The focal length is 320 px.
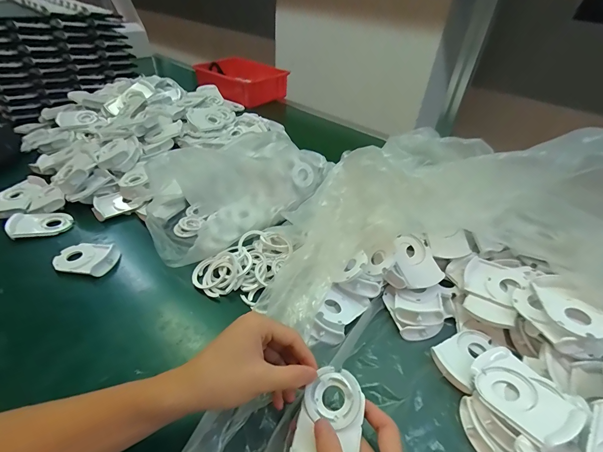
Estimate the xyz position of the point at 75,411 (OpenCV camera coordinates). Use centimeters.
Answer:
(-18.0, 14.7, 25.2)

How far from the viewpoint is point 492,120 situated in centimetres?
120.2

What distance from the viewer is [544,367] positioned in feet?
1.131

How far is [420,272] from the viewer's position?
1.415 feet

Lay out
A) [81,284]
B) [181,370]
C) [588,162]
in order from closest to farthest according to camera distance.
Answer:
[181,370], [588,162], [81,284]

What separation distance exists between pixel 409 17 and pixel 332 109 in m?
0.593

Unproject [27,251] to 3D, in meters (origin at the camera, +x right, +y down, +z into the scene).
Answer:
(-0.420, 0.039, 0.485)

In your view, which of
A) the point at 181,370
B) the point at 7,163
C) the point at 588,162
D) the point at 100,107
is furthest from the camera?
the point at 100,107

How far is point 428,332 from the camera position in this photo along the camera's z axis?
40.4 cm

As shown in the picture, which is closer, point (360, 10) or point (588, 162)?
point (588, 162)

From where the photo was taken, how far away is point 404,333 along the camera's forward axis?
1.312 feet

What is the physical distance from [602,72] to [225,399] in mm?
1709

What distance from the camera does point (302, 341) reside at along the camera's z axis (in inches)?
11.95

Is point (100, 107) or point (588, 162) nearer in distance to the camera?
point (588, 162)

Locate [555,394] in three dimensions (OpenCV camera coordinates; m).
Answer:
(0.244, 0.162, 0.304)

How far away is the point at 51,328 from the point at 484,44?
1.338m

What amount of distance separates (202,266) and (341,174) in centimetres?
24.0

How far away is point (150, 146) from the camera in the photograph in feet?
2.205

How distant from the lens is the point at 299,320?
1.191ft

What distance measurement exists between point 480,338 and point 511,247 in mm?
141

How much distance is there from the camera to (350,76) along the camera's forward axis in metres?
1.772

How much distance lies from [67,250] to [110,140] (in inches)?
10.59

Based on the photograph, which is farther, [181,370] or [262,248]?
[262,248]
